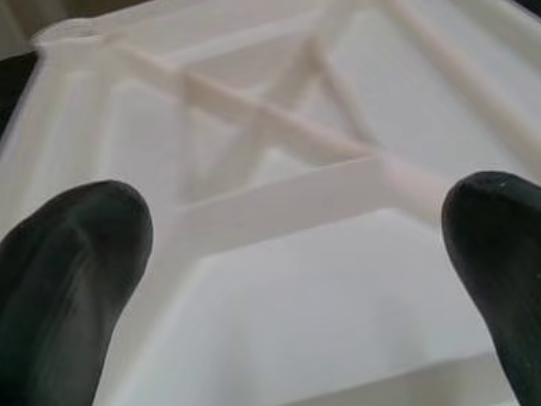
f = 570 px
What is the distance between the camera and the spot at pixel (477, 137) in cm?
About 25.5 cm
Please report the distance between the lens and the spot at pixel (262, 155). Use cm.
About 28.5 cm
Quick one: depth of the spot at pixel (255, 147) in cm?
About 29.2 cm
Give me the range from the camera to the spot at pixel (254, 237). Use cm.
About 23.9 cm
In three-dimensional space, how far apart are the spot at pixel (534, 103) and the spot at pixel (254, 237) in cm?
About 14.2 cm
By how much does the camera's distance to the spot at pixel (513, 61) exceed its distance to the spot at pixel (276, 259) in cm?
About 5.5 cm
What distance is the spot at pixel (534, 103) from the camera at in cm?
About 25.7 cm
